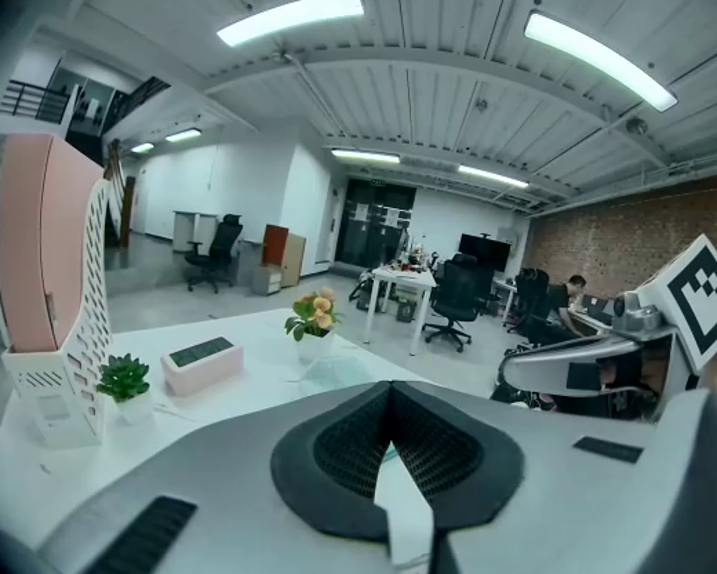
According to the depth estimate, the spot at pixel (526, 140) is 186 cm from the camera.
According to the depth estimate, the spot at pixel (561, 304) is 165 cm from the camera.
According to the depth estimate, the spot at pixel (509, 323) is 322 cm from the camera.
